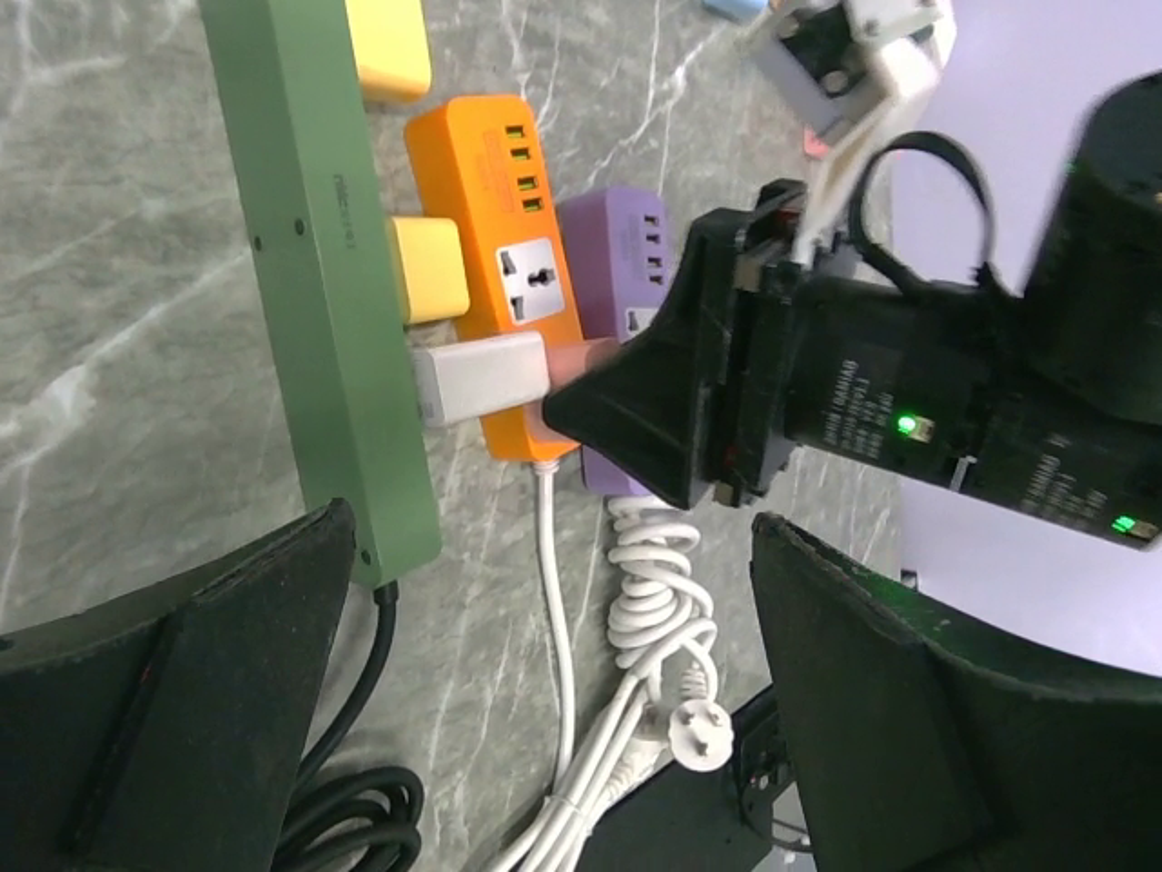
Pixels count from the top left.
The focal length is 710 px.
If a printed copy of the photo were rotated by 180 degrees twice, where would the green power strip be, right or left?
left
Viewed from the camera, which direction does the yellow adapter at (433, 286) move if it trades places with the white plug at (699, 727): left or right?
right
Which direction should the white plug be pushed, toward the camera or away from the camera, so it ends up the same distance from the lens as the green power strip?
toward the camera
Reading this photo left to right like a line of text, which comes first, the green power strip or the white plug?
the green power strip
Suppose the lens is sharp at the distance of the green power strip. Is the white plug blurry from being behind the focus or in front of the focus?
behind the focus
